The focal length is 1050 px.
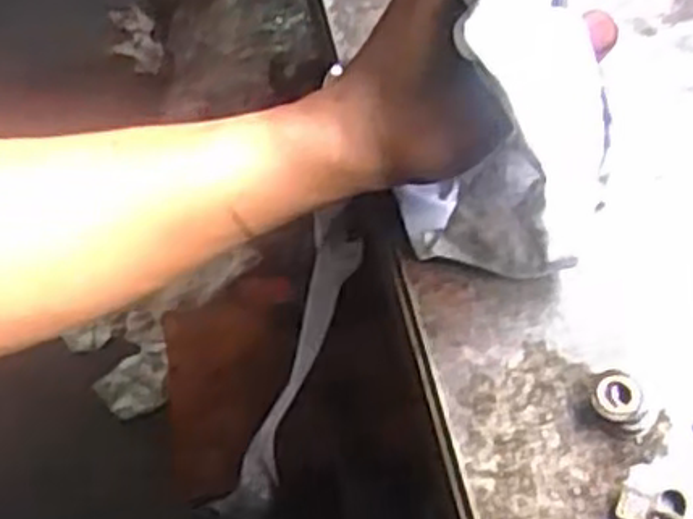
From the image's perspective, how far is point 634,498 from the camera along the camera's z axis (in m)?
0.369

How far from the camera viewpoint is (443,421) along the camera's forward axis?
39.0 centimetres

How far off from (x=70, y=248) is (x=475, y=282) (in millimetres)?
156

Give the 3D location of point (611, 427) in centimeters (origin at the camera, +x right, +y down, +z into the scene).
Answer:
(9.7, 6.2, 38.4)

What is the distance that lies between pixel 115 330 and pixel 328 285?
0.846 m

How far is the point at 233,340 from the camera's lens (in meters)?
0.994

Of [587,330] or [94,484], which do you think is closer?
[587,330]

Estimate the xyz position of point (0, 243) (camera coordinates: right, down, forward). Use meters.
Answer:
(-0.118, -0.006, 0.361)

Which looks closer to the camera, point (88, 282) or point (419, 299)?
point (88, 282)

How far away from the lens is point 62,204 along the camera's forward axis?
1.212ft

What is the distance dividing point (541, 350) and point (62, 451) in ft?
3.601

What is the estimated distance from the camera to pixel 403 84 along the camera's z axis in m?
0.391

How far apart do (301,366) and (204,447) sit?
353mm

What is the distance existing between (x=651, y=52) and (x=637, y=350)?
154 millimetres

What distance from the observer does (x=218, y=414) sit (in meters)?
0.981

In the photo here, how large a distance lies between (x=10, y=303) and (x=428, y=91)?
167 mm

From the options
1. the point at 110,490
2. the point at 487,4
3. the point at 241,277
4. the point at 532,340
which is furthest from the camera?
the point at 110,490

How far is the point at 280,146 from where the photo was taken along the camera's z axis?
0.388m

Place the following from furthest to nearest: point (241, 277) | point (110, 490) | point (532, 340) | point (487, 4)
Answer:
point (110, 490) → point (241, 277) → point (532, 340) → point (487, 4)

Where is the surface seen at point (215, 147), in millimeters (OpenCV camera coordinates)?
(-48, -41, 387)

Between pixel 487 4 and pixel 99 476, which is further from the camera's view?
pixel 99 476

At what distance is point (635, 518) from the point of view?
36.6cm

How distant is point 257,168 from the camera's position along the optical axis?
0.386m
